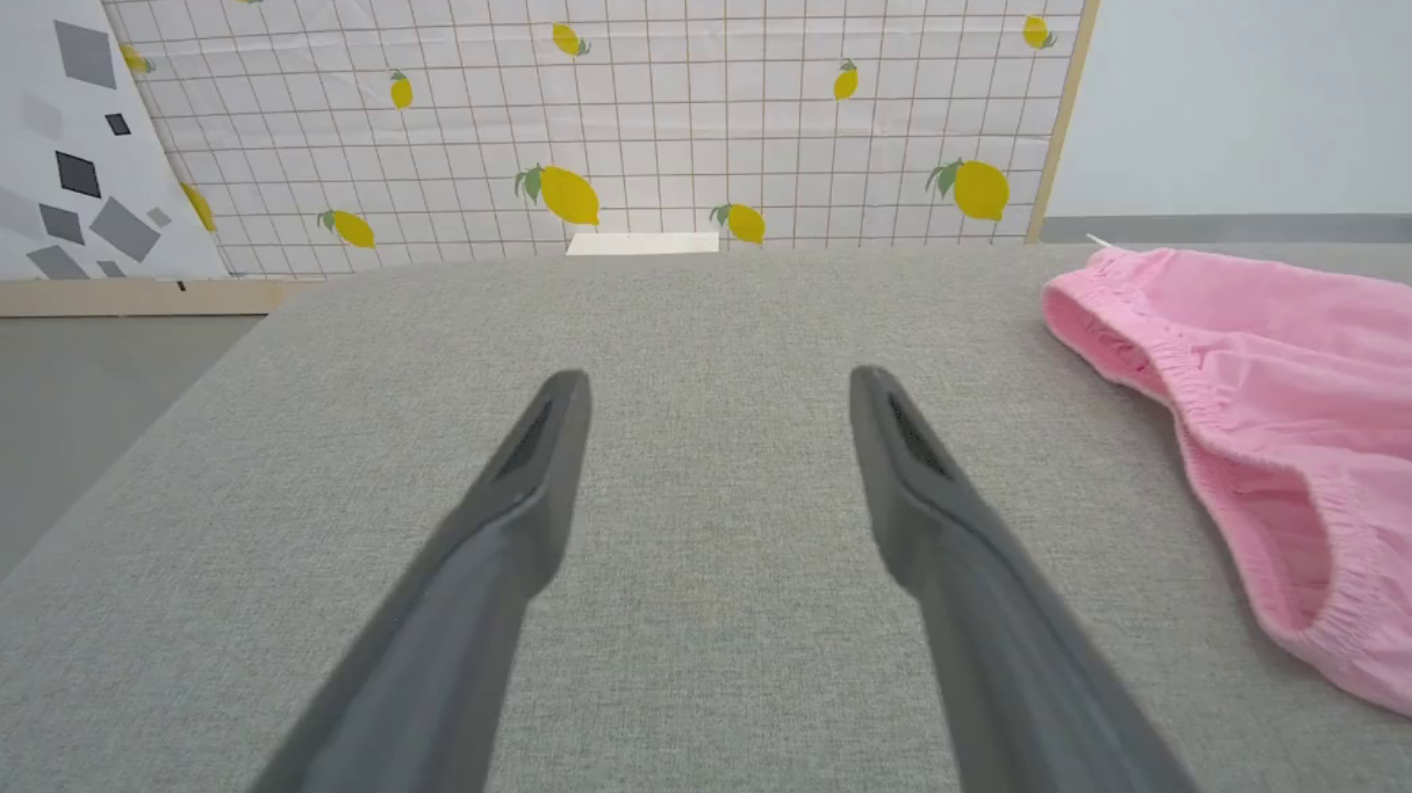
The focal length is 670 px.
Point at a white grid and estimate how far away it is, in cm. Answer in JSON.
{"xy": [697, 120], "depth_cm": 90.1}
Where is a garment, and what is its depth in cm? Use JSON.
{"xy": [1367, 412], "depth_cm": 25.0}
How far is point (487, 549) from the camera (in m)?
0.075
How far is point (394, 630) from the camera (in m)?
0.064
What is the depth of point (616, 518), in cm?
26.9
